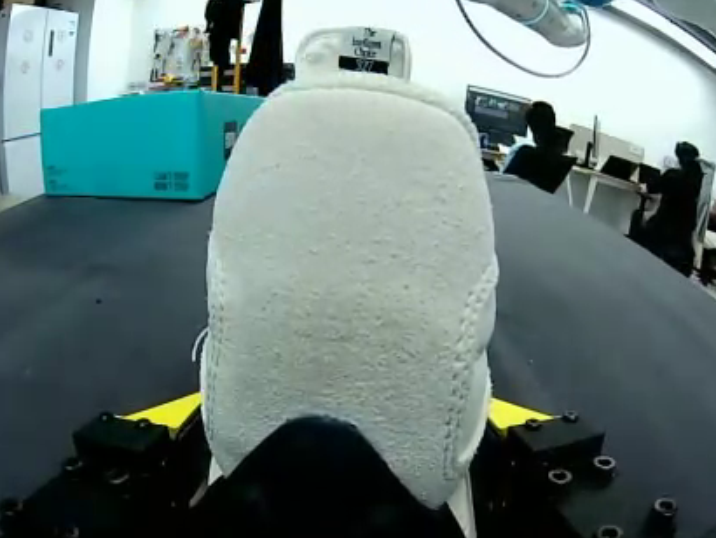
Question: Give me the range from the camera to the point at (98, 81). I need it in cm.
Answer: Approximately 236.8 cm.

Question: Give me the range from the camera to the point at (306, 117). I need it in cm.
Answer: Approximately 6.5 cm.

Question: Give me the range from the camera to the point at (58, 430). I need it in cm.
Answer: Approximately 10.5 cm.

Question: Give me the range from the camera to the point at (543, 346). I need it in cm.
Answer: Approximately 20.8 cm.

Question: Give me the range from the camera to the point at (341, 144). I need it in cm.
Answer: Approximately 6.4 cm.

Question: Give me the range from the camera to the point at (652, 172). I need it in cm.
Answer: Approximately 261.5 cm.

